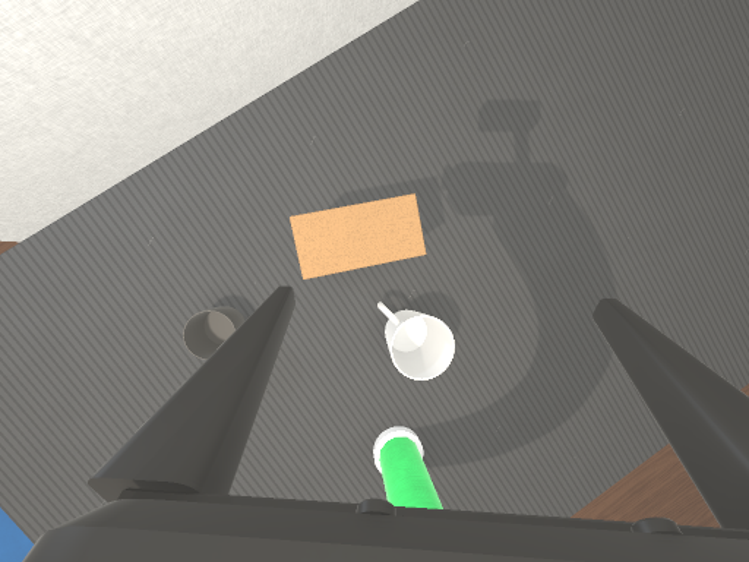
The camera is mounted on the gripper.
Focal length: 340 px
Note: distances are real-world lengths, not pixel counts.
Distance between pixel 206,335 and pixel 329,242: 33cm
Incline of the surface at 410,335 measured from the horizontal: 0°
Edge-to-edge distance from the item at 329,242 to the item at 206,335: 14cm
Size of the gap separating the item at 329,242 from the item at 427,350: 7cm
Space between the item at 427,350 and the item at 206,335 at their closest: 22cm
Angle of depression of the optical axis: 82°
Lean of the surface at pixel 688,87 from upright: 90°
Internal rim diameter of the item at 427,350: 9cm
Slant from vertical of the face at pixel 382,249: 90°
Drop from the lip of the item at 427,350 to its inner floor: 11cm
